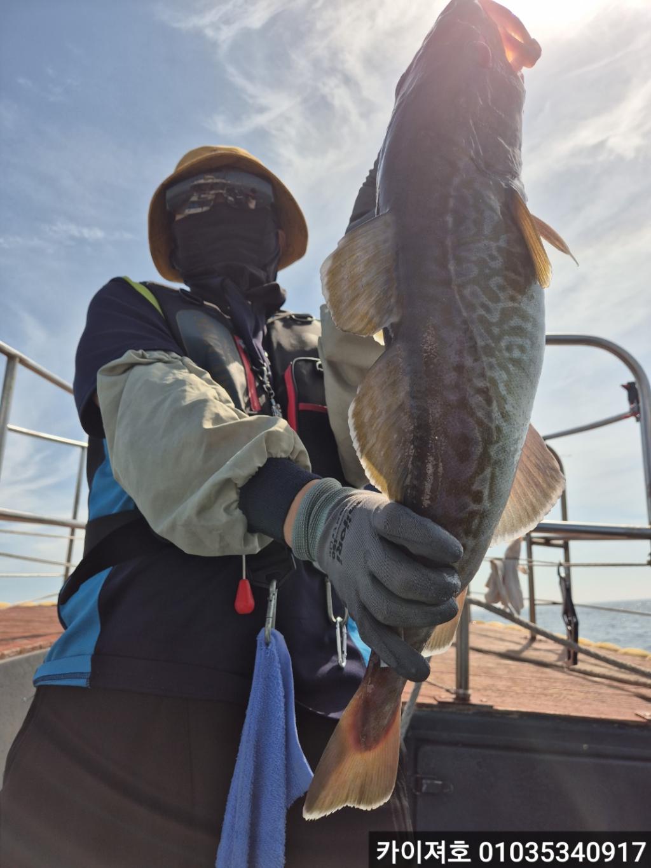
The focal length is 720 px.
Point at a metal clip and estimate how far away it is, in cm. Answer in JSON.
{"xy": [337, 625], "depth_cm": 91.6}
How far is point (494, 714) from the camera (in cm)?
131.3
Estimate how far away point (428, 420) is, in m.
0.627
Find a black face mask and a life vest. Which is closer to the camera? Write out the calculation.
Black face mask: pixel (227, 245), depth ≈ 119.1 cm
Life vest: pixel (246, 397), depth ≈ 98.4 cm
Depths: 98.4 < 119.1
Closer to the camera: life vest
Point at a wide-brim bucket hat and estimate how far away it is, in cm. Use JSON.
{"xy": [208, 164], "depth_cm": 121.0}
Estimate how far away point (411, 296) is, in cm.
64.1
